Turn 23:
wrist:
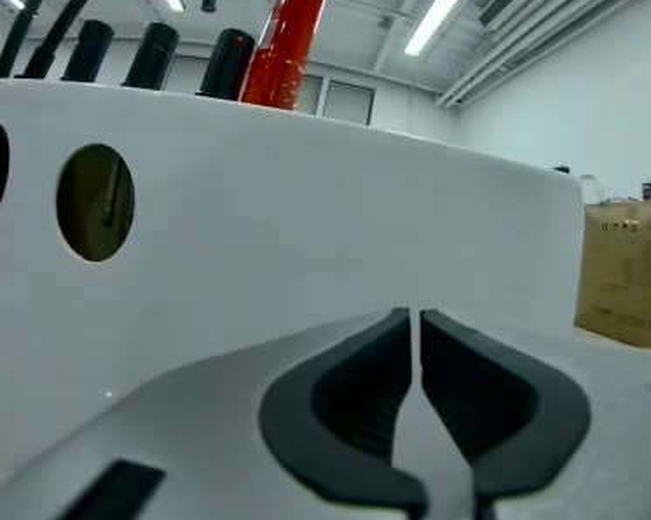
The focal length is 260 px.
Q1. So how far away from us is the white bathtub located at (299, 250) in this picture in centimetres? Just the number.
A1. 24.5

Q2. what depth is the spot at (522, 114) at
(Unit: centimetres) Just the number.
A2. 215.0

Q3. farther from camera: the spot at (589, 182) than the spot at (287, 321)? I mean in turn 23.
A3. Yes

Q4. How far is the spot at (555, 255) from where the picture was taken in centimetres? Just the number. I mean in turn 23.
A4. 26.1

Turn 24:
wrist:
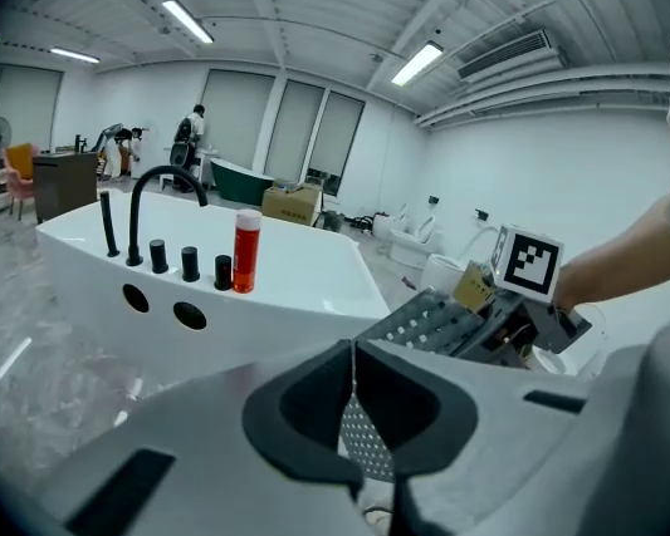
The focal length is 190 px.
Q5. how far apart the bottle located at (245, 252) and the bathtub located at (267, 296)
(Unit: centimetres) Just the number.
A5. 13.6

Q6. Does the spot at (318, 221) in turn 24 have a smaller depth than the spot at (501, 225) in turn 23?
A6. No

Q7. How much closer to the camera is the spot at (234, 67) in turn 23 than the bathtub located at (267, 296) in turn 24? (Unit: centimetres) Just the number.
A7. 27.2

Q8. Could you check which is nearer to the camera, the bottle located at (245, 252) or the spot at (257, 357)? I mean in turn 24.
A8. bottle located at (245, 252)

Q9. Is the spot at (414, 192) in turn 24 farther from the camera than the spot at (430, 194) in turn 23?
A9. Yes

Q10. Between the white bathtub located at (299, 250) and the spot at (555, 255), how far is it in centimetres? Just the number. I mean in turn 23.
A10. 31.6

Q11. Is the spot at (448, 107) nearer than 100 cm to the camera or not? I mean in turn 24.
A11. No

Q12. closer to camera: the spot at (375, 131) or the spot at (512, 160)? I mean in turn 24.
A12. spot at (512, 160)

